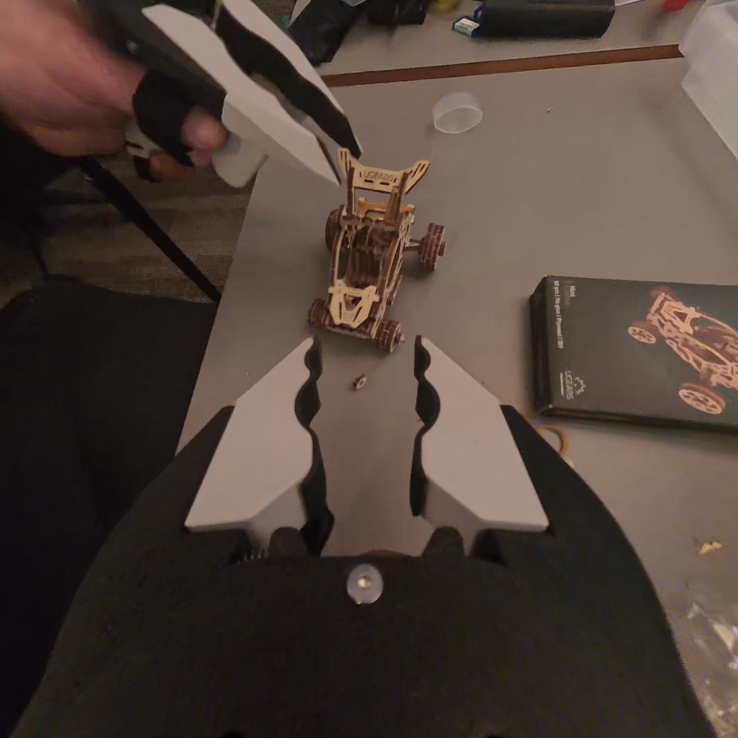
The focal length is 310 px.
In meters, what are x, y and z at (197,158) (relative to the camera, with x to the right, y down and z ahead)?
(-0.100, -0.123, 0.181)

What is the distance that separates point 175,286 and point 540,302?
1298 mm

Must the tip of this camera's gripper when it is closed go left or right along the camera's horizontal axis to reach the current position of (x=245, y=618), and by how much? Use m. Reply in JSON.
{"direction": "left", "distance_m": 0.019}

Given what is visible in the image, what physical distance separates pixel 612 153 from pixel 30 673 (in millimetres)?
557

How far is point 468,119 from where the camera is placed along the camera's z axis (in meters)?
0.297

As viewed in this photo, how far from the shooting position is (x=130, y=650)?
1.67 inches

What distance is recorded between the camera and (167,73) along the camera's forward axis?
0.137 metres

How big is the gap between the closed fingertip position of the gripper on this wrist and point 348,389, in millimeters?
77

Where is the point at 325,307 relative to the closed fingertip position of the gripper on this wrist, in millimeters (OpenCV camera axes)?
(-31, -28, 64)

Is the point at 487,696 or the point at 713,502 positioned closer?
the point at 487,696

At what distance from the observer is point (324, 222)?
282mm

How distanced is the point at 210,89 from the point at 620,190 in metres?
0.307

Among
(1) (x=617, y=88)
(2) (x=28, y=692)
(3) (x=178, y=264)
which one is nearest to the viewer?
(2) (x=28, y=692)

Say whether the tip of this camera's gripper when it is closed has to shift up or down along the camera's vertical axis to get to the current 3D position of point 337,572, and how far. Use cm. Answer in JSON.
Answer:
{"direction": "down", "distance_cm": 4.8}

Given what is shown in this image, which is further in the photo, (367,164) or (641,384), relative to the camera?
(367,164)

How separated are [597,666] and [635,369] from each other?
0.192 metres

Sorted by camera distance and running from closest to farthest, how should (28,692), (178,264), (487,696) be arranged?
(487,696) → (28,692) → (178,264)

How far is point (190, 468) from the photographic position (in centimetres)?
7.2

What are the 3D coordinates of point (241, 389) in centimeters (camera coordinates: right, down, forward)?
(-9.5, 1.5, 23.1)

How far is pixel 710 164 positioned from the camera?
0.847 feet

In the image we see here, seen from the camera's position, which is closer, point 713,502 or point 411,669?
point 411,669

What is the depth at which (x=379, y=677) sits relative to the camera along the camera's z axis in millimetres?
40

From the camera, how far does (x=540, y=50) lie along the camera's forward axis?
1.082 feet

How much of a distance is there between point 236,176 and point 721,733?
0.368 m

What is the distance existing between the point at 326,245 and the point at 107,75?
0.464ft

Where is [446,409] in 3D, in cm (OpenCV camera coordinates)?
(2.3, 1.2, 9.1)

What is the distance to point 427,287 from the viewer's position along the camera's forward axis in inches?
9.69
